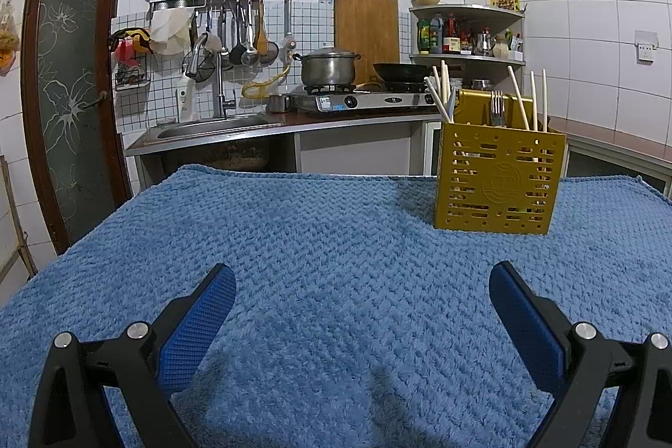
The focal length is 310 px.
Input: Is a finger opening of 20 in too small for the pot at <328, 65>?
Output: Nope
Input: left or right: which way does the pot at <328, 65> go to reach the mustard-yellow slotted utensil holder at <498, 183>?
Output: Right
Input: i want the mustard-yellow slotted utensil holder at <498, 183> where the blue towel at <321, 251> is. how far left/right, up/down and forward/back in camera terms? Use inches. A rough figure will do.
Output: 8 in to the left, then 3 in down, then 1 in back
Input: Quick one: in the image, is the pot at <328, 65> down or up from the mustard-yellow slotted utensil holder at <498, 183>?
Output: Up
Input: Measured from the camera, is the blue towel at <321, 251> farther or closer than the pot at <328, 65>?
Output: Closer
